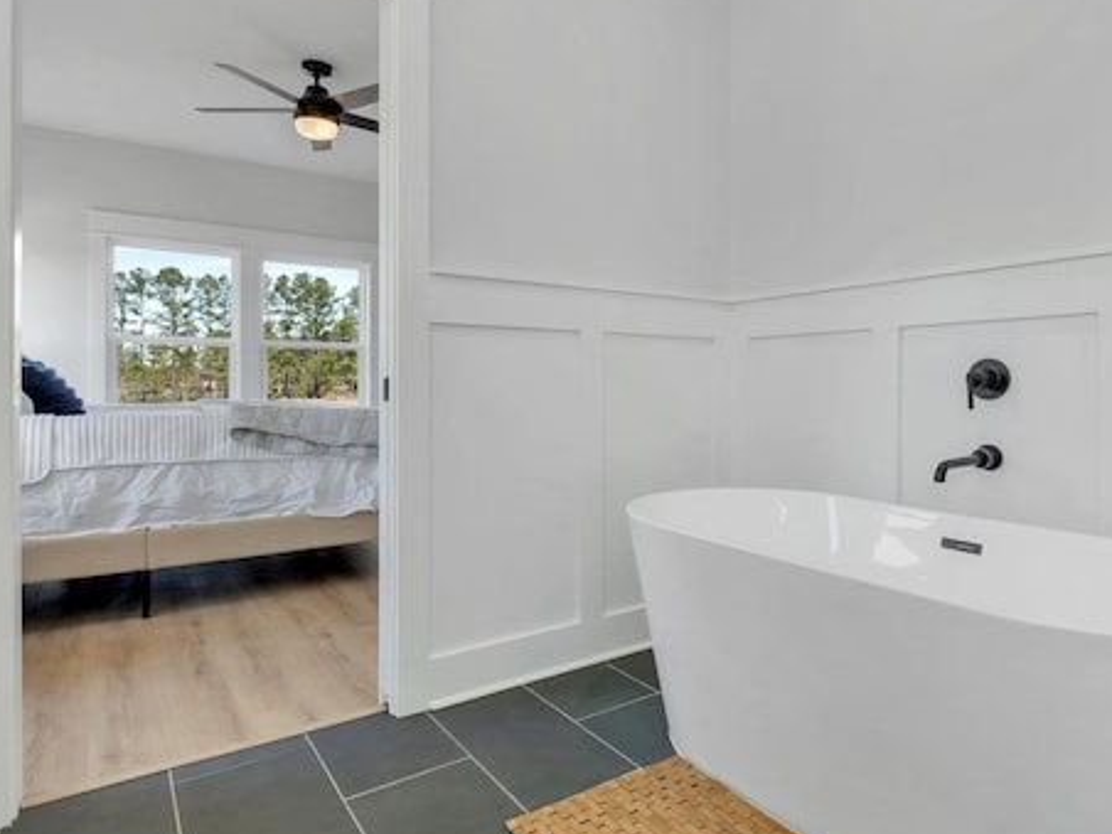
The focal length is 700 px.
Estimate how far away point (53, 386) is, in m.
3.055
